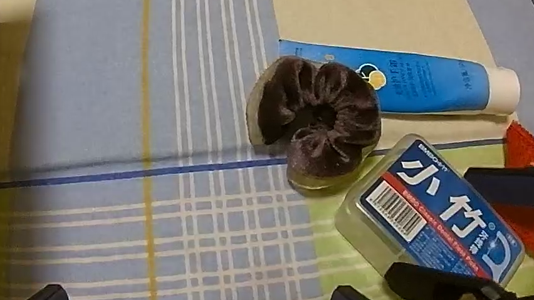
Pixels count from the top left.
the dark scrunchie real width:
5.8 centimeters
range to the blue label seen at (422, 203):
18.7 centimeters
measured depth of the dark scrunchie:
20.4 centimeters
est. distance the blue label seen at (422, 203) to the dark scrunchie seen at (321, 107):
6.2 centimeters
